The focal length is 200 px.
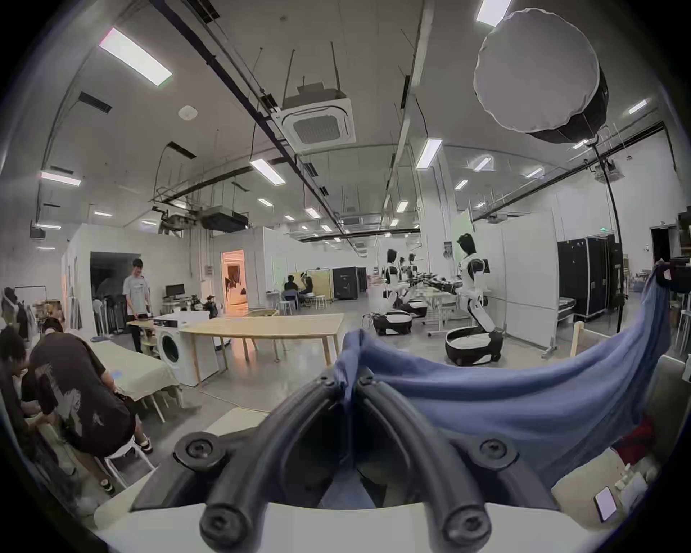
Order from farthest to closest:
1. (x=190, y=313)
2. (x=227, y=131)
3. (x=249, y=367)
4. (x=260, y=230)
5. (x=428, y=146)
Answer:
1. (x=260, y=230)
2. (x=227, y=131)
3. (x=428, y=146)
4. (x=249, y=367)
5. (x=190, y=313)

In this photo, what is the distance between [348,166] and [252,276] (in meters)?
5.25

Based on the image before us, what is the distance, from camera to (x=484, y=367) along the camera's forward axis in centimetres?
186.7

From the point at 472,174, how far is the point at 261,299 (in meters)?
9.16

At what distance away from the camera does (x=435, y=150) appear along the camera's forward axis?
3.20 m

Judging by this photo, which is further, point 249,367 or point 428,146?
point 428,146

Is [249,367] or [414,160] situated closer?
[249,367]

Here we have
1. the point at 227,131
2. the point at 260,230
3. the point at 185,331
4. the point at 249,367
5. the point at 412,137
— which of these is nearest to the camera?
the point at 185,331

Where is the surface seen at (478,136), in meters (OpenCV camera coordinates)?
(4.120, -4.391, 4.489)

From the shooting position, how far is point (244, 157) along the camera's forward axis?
5200 mm

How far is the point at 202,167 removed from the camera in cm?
518.4

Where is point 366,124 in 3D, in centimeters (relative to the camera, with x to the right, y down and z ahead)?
(56.0, -410.8, 451.1)

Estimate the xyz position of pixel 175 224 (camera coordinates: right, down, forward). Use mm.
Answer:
(-5897, -1831, 5350)

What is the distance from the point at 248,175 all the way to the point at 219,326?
6.94 meters

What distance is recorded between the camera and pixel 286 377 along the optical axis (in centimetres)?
227.9

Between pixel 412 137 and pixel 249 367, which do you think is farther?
pixel 412 137

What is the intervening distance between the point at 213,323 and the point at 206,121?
5.06 m

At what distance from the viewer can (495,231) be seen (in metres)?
2.65

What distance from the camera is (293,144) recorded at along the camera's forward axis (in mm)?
2672

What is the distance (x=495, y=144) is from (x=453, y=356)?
7.06m

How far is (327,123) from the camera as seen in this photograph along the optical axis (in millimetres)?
2290

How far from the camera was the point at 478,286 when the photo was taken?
1942mm

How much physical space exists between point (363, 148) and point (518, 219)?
5.27 m
